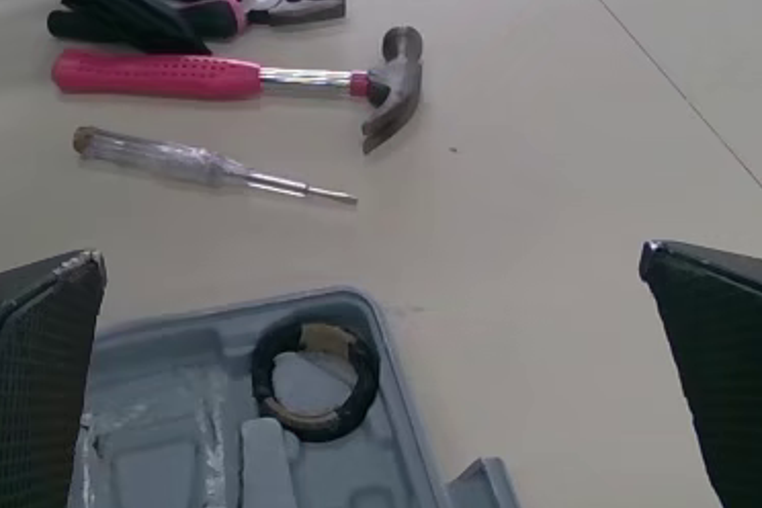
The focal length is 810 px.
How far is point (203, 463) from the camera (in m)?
0.266
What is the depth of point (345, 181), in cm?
36.1
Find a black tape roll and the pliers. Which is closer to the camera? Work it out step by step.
Black tape roll: at (300, 334), depth: about 28.6 cm
Pliers: at (214, 5), depth: about 41.5 cm
Compare the depths: 28.6 < 41.5
Answer: black tape roll
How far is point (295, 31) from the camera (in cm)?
43.2
